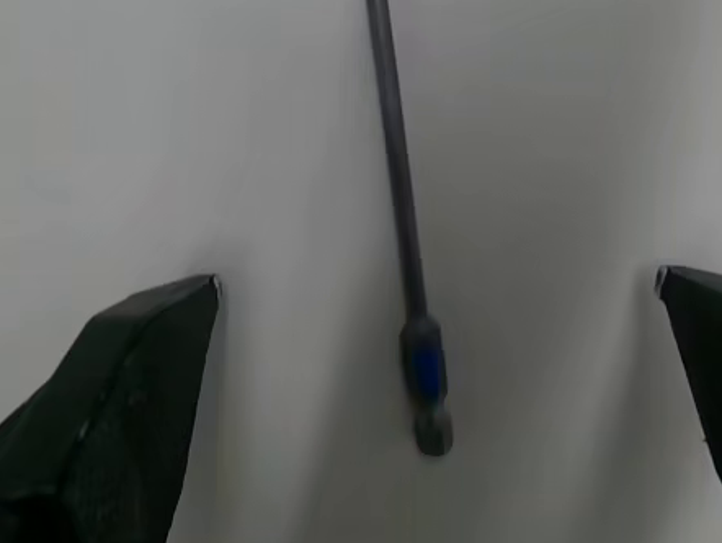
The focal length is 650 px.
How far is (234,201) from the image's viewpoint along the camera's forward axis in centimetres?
10.5

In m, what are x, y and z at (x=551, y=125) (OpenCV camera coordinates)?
(0.031, -0.024, 0.104)

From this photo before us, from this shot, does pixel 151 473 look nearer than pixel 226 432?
Yes

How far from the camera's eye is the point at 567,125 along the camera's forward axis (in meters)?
0.104

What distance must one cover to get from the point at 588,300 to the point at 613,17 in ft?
0.155

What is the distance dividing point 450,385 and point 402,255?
0.024 metres

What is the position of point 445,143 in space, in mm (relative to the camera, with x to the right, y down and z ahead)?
(14, -21, 103)

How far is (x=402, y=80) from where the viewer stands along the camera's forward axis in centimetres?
10.2

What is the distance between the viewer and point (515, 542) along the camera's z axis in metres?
0.117

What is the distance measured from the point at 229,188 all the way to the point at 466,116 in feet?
0.132

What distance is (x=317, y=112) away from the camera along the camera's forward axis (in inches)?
4.03

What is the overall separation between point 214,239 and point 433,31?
1.92 inches

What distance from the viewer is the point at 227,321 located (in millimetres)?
108

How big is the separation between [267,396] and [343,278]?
2.4 cm

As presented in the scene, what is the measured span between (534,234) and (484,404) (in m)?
0.030

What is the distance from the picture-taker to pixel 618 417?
0.370 feet

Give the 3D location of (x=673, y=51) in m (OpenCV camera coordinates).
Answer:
(0.052, -0.037, 0.104)

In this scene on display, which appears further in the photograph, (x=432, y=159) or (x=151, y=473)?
(x=432, y=159)

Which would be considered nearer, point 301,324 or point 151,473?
point 151,473

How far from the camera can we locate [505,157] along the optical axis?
105 mm

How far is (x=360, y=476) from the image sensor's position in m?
0.114
